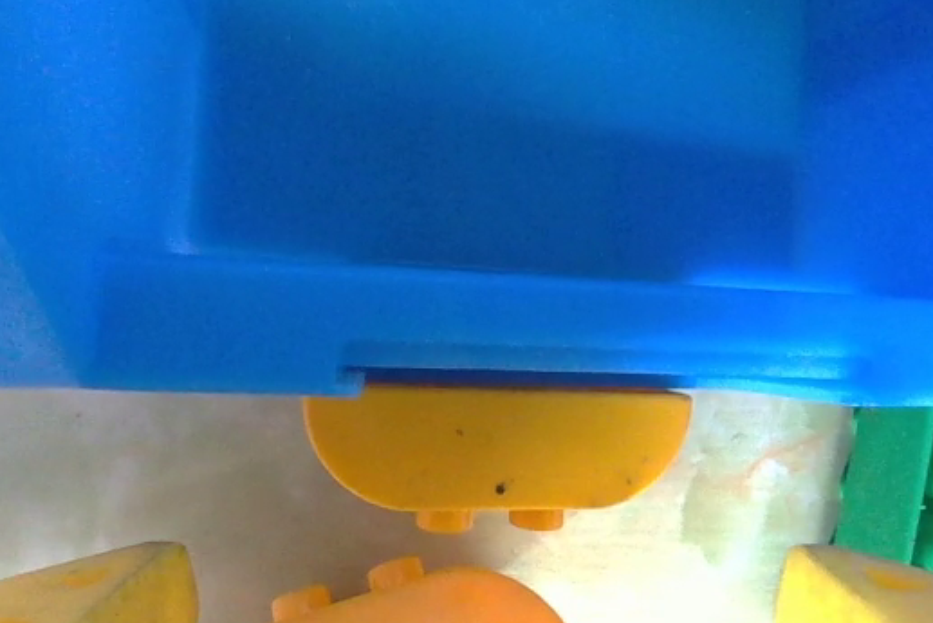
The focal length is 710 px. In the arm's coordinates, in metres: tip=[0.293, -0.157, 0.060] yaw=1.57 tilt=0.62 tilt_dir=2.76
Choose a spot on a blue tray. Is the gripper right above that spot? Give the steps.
Blue tray: pixel (497, 322)
Spot straight below the gripper: (460, 511)
Gap right in the picture ≈ -0.002 m
Gap up in the picture ≈ 0.028 m
Picture right, in the arm's axes = (cos(yaw), sin(yaw)) = (cos(1.57), sin(1.57)) = (0.001, 1.000)
Picture up, in the arm's axes = (-sin(yaw), cos(yaw)) = (-1.000, 0.001)
Move = gap right × picture right + gap up × picture up = -0.002 × (0.001, 1.000) + 0.028 × (-1.000, 0.001) = (-0.028, -0.002) m
Target = tip + move = (0.293, -0.157) + (-0.028, -0.002) = (0.265, -0.159) m
Length of the move = √((-0.028)² + (-0.002)²) = 0.028 m
Lined up (within 0.02 m)? 0.028 ≥ 0.02, so no
